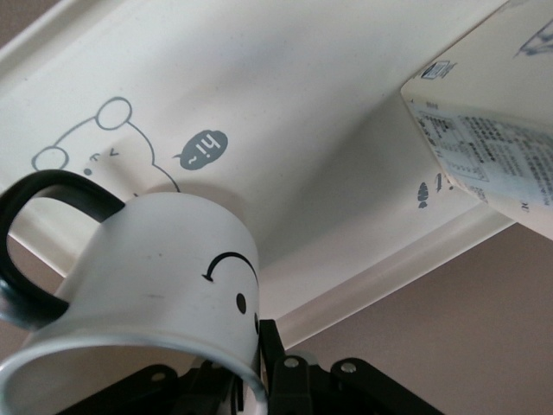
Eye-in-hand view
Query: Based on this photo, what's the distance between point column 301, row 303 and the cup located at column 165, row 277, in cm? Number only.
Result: 13.3
